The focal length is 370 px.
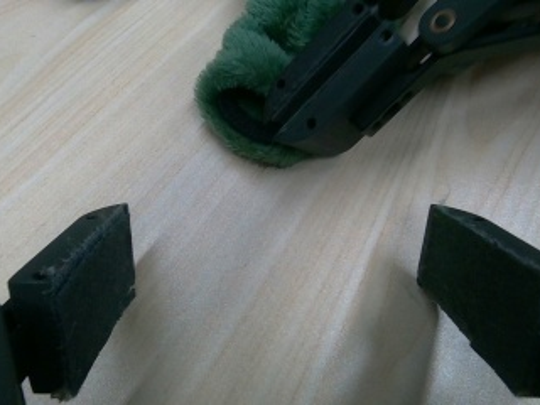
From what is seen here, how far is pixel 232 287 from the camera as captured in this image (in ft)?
0.328

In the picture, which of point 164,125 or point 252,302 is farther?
point 164,125

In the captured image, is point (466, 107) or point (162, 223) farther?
point (466, 107)

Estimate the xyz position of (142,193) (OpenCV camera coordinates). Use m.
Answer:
(-0.040, -0.003, 0.112)

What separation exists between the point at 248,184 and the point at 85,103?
0.069 metres

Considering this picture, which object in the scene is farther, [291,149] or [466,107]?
[466,107]

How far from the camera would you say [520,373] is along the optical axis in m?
0.061

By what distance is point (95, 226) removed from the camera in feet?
0.234

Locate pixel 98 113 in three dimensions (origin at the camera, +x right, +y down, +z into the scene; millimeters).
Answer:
(-61, -32, 126)

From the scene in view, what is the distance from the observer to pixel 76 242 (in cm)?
6.5

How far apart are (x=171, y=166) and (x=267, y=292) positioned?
51mm

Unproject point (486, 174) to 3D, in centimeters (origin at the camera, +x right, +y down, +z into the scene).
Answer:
(7.0, -0.9, 12.4)

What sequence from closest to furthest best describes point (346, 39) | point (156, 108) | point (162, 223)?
point (346, 39)
point (162, 223)
point (156, 108)

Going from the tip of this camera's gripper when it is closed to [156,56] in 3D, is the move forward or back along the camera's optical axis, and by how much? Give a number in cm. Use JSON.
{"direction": "forward", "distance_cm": 2.9}

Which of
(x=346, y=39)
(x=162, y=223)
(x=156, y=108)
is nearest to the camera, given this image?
(x=346, y=39)

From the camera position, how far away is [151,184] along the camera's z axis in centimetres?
11.4

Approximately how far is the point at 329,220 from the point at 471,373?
2.06 inches

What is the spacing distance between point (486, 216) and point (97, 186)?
12.1cm

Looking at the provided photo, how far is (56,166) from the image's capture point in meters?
0.115

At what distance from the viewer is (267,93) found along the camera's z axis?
0.106 m

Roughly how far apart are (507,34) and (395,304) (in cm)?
7.0

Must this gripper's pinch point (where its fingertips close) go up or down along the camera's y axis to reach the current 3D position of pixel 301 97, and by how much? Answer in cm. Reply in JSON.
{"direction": "up", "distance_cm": 3.5}

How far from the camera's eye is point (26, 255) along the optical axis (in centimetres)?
10.0

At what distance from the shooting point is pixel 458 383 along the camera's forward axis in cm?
9.3

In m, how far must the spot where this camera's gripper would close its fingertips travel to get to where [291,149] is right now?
0.023

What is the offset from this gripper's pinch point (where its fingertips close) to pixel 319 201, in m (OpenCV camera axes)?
(0.013, -0.007, 0.002)

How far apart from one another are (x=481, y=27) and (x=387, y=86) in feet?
0.073
